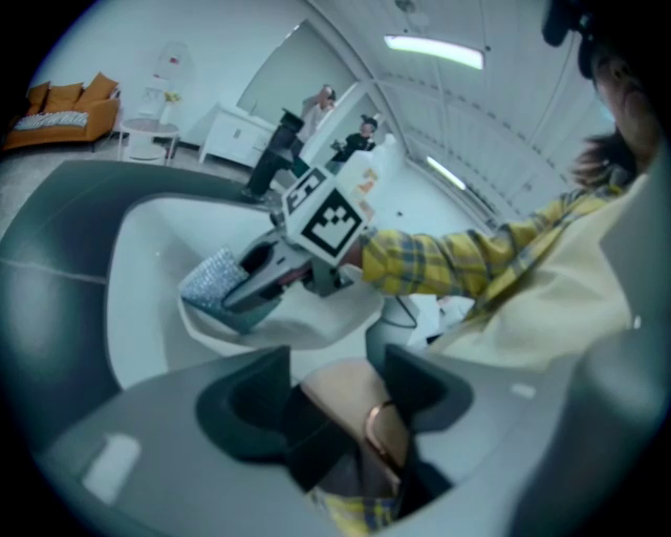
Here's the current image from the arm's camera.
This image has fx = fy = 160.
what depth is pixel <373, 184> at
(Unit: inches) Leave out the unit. 16.7
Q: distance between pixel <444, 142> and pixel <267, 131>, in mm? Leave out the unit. 3322
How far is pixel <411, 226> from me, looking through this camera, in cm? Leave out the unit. 379.0
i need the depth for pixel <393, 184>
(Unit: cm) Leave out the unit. 393.9
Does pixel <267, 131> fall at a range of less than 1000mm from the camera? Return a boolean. False
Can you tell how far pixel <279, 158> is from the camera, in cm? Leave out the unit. 17.2
